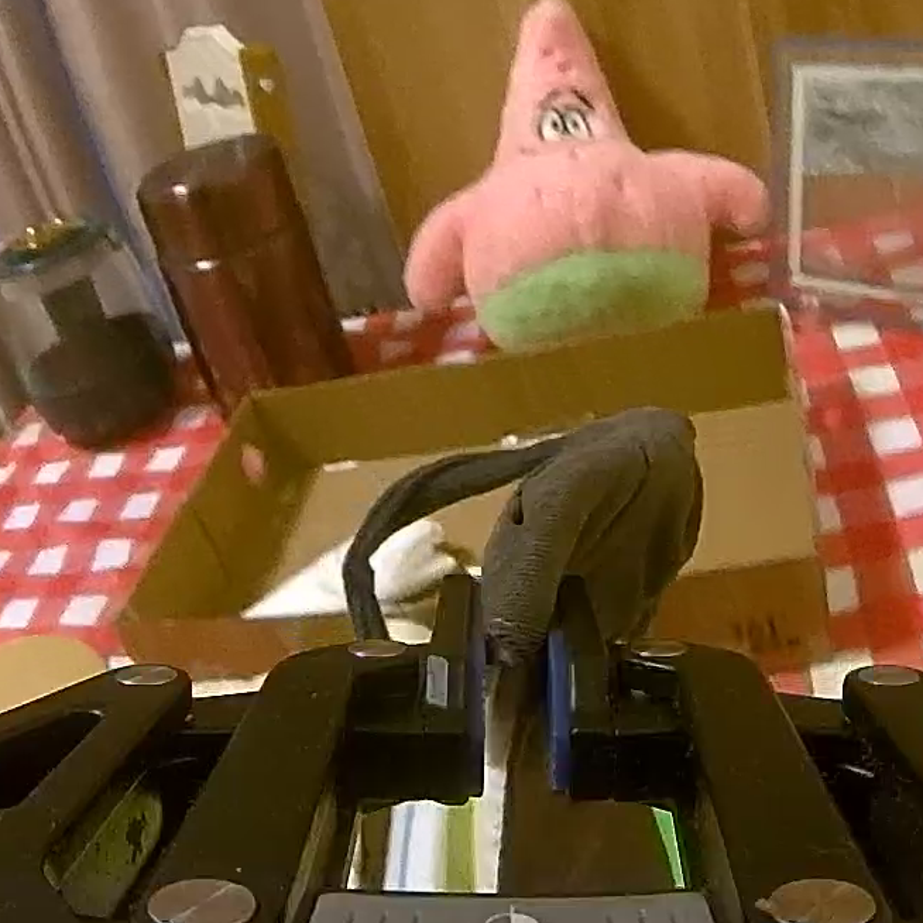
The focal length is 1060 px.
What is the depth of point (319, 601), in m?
0.518
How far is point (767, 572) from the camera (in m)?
0.403
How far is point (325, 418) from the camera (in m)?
0.656
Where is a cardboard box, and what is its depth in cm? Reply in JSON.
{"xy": [297, 470], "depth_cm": 66.7}
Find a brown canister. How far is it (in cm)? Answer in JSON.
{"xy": [226, 222], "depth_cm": 68.5}
